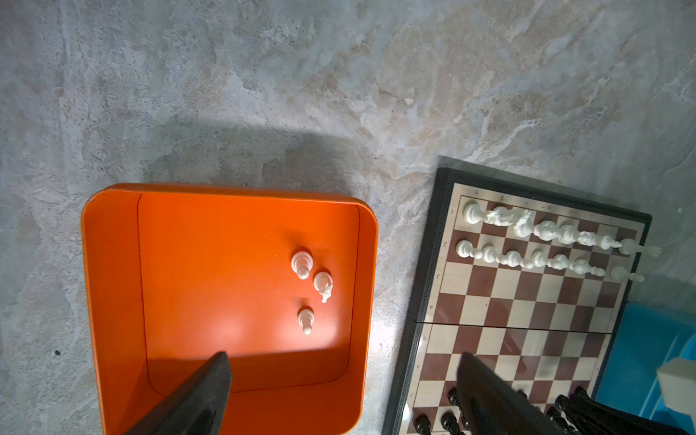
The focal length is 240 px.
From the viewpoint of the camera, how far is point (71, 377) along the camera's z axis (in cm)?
20.8

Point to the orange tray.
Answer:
(226,190)

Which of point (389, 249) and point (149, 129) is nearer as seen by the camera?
point (149, 129)

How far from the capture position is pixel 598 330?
0.307 metres

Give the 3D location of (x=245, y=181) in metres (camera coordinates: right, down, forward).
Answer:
(-0.084, -0.034, 0.211)

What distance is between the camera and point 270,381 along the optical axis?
0.242 m

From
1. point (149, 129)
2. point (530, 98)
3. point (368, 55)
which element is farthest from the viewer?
point (530, 98)

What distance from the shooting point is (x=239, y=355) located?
0.231 meters

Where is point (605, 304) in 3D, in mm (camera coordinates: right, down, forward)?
(325, 93, 302)

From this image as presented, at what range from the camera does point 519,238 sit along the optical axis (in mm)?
259

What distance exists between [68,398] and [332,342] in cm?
23.2

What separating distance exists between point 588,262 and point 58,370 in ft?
1.766

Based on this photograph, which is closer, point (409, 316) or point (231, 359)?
point (231, 359)

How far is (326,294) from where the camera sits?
207 mm

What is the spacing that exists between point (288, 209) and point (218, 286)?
0.089 m

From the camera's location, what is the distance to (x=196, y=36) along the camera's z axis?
0.187m

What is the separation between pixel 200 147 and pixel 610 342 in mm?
516

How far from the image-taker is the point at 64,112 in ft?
0.585
